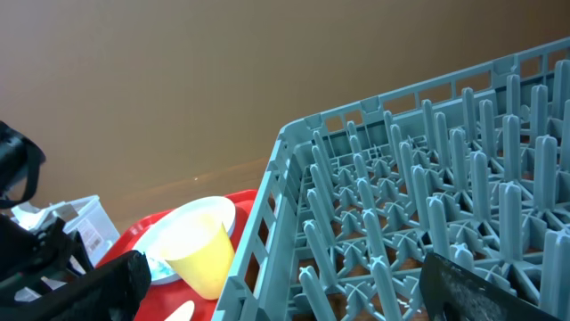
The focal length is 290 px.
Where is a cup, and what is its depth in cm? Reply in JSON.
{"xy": [208, 248], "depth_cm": 30.2}
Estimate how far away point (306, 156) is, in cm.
49.7
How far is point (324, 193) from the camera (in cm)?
37.5
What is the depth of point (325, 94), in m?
0.59
